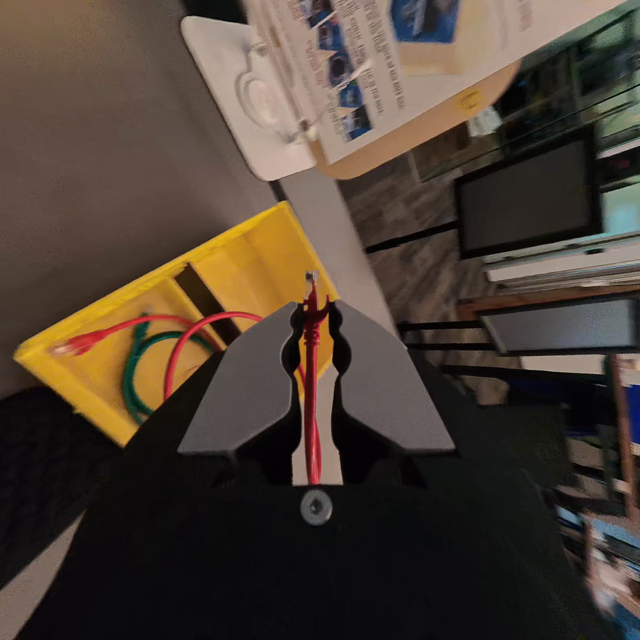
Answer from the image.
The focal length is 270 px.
Work out how far the spot at <337, 591> is from the spot at <616, 517>. (in inches) -> Approx. 181.4 in
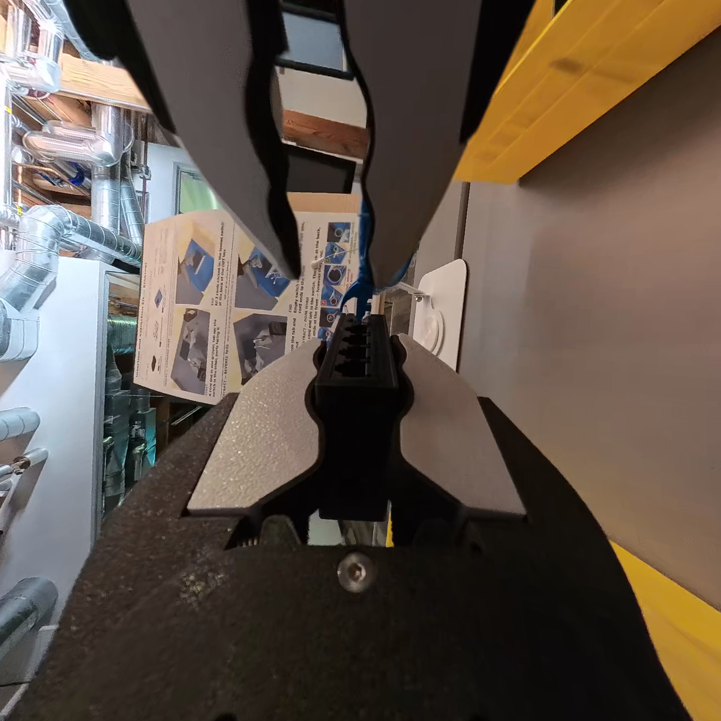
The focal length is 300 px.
Work out how far the spot at <637, 545> is from the spot at <25, 314>. (in inches) -> Approx. 126.4 in
